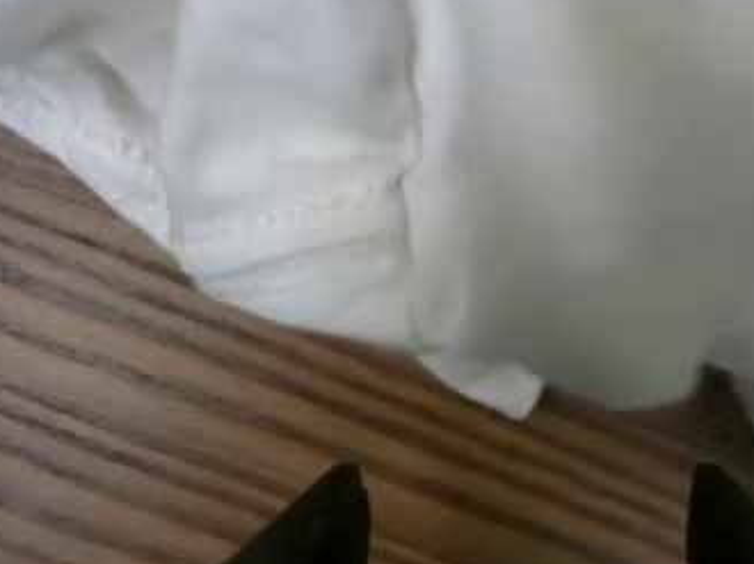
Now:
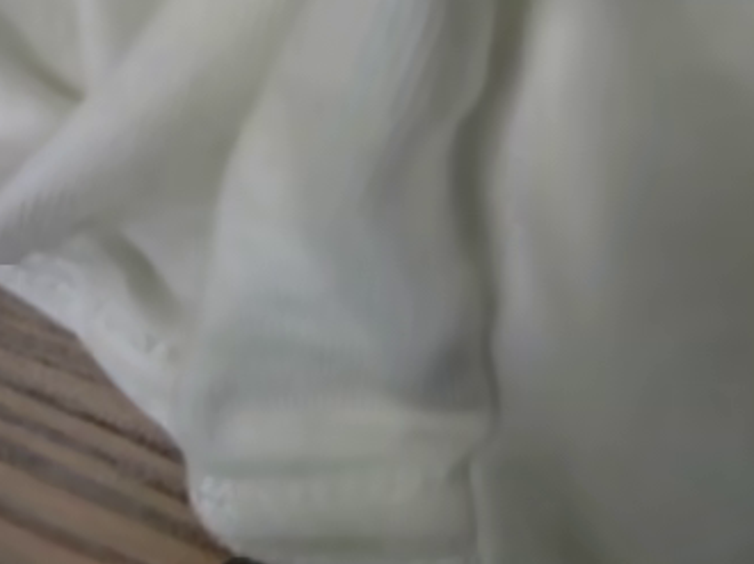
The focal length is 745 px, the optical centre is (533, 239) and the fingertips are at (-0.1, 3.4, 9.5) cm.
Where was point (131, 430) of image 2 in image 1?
[113, 246]
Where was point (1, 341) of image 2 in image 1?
out of view
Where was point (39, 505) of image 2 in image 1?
[32, 319]
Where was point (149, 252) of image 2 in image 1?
[119, 67]
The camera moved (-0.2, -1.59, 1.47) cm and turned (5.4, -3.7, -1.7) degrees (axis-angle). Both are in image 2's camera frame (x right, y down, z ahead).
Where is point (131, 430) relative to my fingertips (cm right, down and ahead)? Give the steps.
In image 1: (113, 246)
Lens distortion: small
With the camera's turn undone = (113, 246) rotated by (-5.4, 3.7, 1.7) degrees = (172, 304)
Disparity in y = 304 - 430 = -126 px
Pixels from centre = 304 - 239 = 65 px
Depth = (focal length × move down - pixels from centre × move ahead) / disparity = (745 × (-1.59) - 65 × 1.47) / (-126) = (-1184.55 - 95.55) / (-126) = -1280.1 / (-126) = 10.2 cm
Right of the camera = (x - centre x) × depth / focal length = (131 - 533) × 10.2 / 745 = -5.5 cm
Down from the camera = (y - centre y) × depth / focal length = (430 - 239) × 10.2 / 745 = 2.6 cm
From the fingertips = (right, down, depth) - fingertips = (-5.5, 2.6, 10.2) - (-0.1, 3.4, 9.5) = (-5.4, -0.8, 0.7) cm
Is that point where the fingertips would close? no
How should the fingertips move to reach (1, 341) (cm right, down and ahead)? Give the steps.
In image 1: out of view, so can't triangulate
Depth ≈ 9.6 cm
Right of the camera = (x - centre x) × depth / focal length = (1 - 533) × 9.6 / 745 = -6.9 cm
Down from the camera = (y - centre y) × depth / focal length = (341 - 239) × 9.6 / 745 = 1.3 cm
From the fingertips = (right, down, depth) - fingertips = (-6.9, 1.3, 9.6) - (-0.1, 3.4, 9.5) = (-6.8, -2.1, 0.1) cm
Is that point where the fingertips would close? no
